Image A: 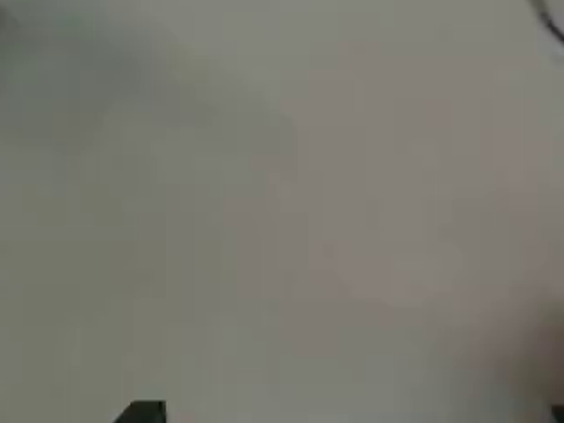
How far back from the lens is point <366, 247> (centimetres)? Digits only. 41.7
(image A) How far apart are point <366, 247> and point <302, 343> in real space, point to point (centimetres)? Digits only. 7.4
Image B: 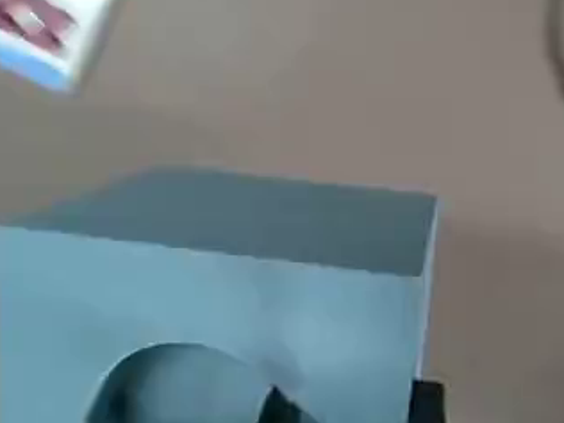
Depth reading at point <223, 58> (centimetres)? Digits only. 42.5
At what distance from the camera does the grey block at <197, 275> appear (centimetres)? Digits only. 15.7
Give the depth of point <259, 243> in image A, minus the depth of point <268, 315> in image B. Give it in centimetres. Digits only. 27.7
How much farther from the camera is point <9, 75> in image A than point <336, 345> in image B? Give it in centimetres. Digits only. 28.9
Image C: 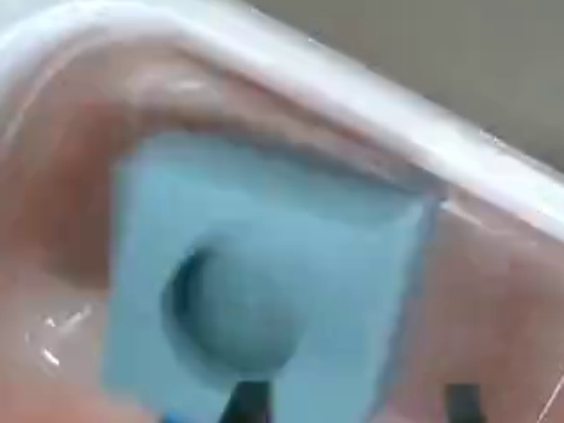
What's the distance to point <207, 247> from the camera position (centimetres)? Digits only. 27.1
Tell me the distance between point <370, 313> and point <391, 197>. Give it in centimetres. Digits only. 4.5
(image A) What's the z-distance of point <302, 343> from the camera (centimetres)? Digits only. 43.8
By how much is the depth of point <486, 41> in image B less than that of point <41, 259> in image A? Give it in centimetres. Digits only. 6.2
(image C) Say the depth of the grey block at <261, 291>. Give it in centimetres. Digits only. 27.7
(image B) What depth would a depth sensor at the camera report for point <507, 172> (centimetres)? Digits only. 40.6
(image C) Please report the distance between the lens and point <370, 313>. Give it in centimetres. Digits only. 26.3
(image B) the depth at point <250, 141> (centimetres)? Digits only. 42.9
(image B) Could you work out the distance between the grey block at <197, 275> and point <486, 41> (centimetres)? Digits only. 30.1
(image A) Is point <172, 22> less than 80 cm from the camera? yes
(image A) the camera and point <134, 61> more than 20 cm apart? yes
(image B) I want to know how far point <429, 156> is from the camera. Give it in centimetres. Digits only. 41.2
